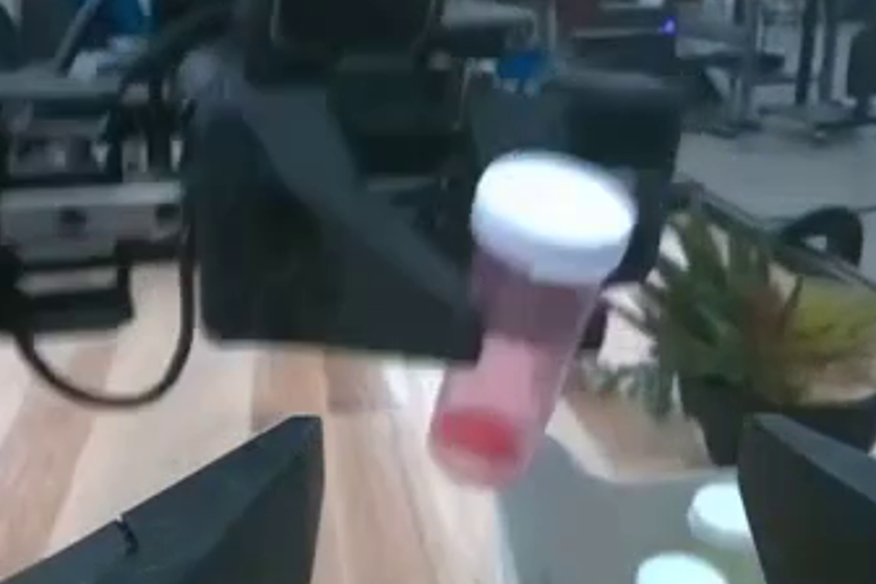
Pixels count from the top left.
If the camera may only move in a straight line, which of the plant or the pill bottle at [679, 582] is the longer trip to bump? The plant.
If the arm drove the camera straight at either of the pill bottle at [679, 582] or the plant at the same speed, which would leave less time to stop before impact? The pill bottle.
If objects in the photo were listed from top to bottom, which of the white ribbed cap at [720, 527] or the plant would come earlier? The plant.
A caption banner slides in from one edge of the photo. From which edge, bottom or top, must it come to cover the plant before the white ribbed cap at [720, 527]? Top.
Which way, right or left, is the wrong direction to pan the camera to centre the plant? Left.
